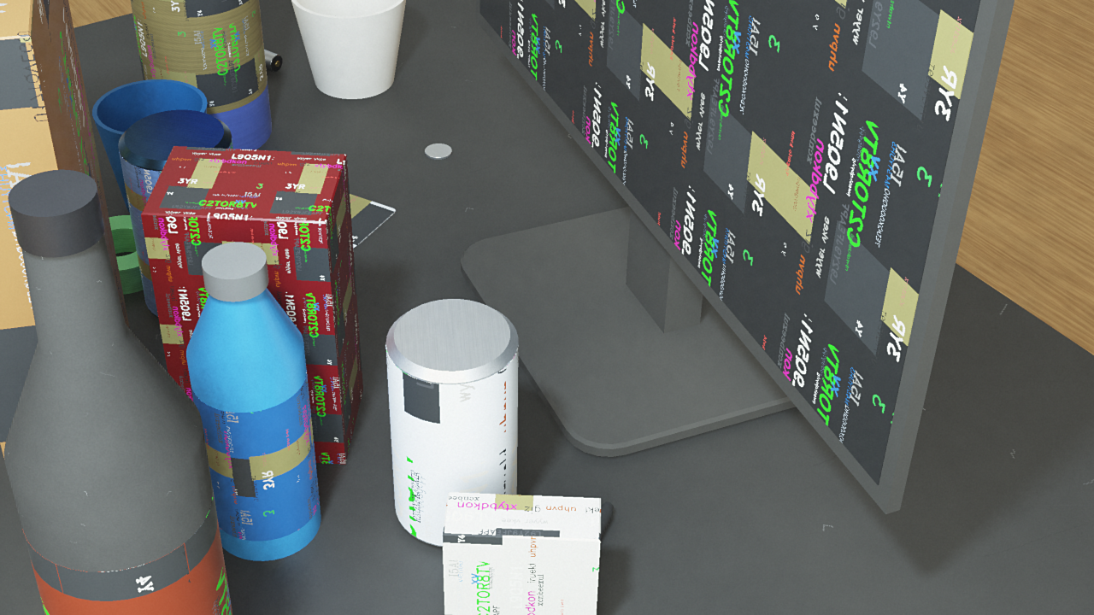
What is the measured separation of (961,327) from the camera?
3.191 feet

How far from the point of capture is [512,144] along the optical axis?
3.731 ft

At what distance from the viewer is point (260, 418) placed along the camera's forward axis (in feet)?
2.440

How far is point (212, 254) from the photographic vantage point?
72.2 cm

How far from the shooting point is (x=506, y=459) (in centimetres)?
78.9

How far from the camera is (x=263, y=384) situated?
73.3 cm

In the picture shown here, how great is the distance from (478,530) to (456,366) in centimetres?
7.9

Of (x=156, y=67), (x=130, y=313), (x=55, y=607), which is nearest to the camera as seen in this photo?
(x=55, y=607)

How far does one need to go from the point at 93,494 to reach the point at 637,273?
0.461 m

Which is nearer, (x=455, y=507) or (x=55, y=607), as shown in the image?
(x=55, y=607)

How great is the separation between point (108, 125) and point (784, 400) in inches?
19.31

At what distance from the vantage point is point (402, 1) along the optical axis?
1155 mm

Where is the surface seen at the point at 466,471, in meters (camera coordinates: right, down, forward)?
(-0.041, 0.083, 0.775)

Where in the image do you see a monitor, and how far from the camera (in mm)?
(757, 205), 771 mm

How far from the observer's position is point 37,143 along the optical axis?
63.8 centimetres

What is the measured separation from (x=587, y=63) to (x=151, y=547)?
454 millimetres

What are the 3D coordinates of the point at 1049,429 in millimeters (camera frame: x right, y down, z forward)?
(294, 71, 897)

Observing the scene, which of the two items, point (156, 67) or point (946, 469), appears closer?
point (946, 469)

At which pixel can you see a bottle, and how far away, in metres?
[254,409], 0.739 metres
